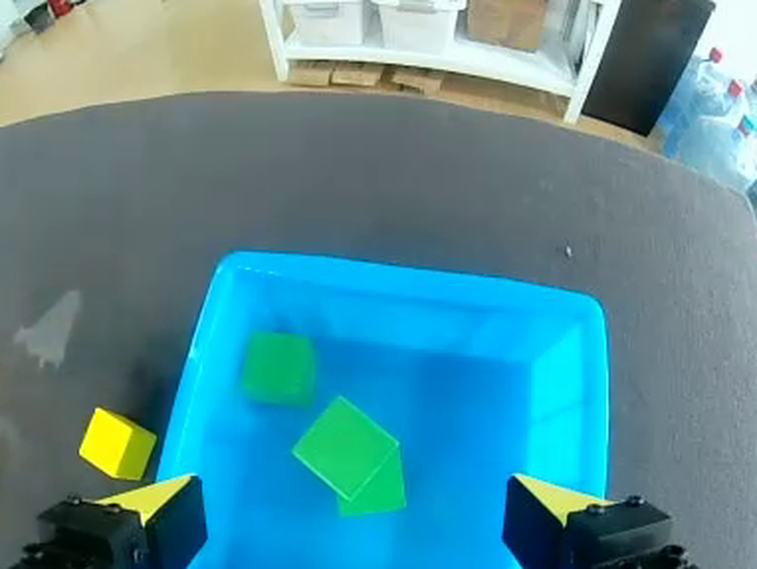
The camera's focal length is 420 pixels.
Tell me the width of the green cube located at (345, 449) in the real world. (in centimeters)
2.8
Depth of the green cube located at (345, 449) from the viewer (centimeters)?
14.9
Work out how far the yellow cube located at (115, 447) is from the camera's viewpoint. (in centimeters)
18.8
